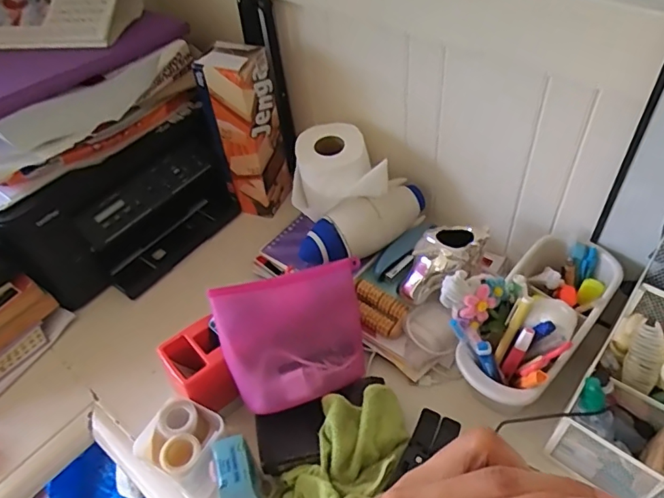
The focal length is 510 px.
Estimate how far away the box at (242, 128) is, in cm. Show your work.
Edge pixels: (225, 42), (264, 216)
Actual span ~ 28.5 cm
Span in pixels = sqrt((264 - 225)**2 + (216 - 42)**2) = 178 px
Distance from the camera = focal length * actual span / span in pixels = 510 * 28.5 / 178 = 81.7 cm
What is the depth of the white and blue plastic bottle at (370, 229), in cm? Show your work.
Edge pixels: (299, 246), (425, 207)
Actual span ~ 18.8 cm
Span in pixels = sqrt((425 - 299)**2 + (246 - 207)**2) = 132 px
Distance from the camera = focal length * actual span / span in pixels = 510 * 18.8 / 132 = 72.6 cm
